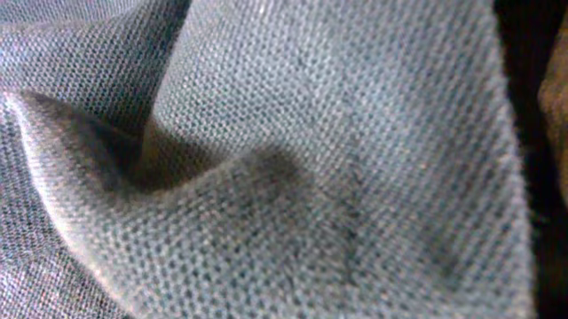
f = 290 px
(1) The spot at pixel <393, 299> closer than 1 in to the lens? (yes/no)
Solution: no
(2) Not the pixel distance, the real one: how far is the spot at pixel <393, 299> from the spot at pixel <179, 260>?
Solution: 1.6 in
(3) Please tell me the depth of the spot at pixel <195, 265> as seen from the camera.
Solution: 2.2 in
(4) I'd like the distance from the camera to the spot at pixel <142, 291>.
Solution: 2.2 in
